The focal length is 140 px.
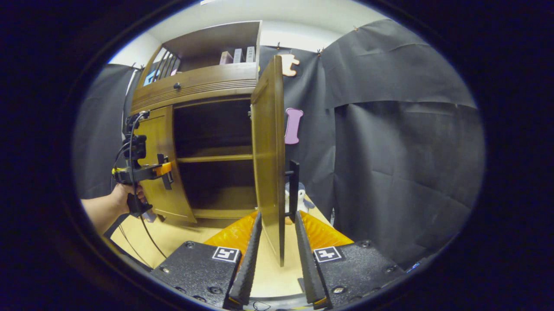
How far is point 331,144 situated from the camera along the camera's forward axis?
1.024 meters

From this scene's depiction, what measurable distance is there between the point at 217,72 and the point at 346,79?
28.64 inches

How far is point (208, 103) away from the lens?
0.376 m

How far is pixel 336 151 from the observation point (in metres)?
0.973

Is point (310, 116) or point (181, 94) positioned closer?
point (181, 94)

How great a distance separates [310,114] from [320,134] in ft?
0.632

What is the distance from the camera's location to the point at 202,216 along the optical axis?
487mm

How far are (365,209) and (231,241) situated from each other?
781 mm

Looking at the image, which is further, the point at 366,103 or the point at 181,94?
the point at 366,103

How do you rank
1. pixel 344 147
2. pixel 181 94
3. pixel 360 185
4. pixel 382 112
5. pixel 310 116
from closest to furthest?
1. pixel 181 94
2. pixel 382 112
3. pixel 360 185
4. pixel 344 147
5. pixel 310 116

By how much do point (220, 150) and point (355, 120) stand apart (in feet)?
2.294

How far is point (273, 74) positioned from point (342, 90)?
78.4cm

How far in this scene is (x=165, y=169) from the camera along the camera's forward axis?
315mm

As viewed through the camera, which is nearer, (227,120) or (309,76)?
(227,120)

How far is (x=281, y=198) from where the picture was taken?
6.89 inches

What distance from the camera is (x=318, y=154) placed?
42.74 inches

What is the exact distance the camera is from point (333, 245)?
0.242 ft

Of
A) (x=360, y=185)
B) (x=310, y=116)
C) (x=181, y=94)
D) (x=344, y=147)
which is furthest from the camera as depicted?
(x=310, y=116)

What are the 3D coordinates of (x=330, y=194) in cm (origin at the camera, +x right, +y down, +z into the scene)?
(43.3, 34.0, 106.4)

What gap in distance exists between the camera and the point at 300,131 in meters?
1.062

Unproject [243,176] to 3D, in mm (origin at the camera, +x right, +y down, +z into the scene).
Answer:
(-200, 114, 782)

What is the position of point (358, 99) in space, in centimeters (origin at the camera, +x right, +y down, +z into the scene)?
(43.3, -36.5, 59.3)

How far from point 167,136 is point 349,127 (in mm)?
888
